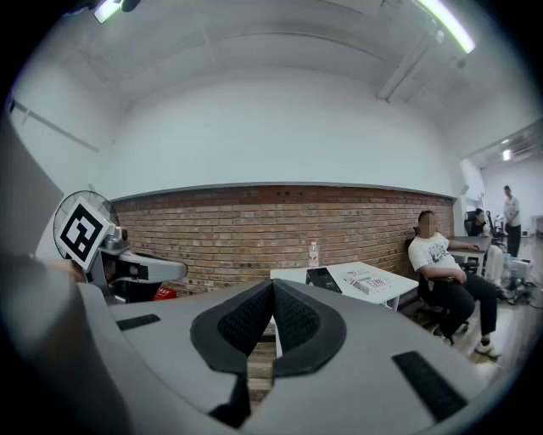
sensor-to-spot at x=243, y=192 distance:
1076 mm
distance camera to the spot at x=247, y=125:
963 mm
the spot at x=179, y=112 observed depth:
946 mm
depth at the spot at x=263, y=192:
1077 mm
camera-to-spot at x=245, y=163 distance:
944 mm
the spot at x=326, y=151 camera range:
965 mm
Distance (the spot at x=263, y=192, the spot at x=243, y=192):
168 mm
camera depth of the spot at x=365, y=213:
1062 mm
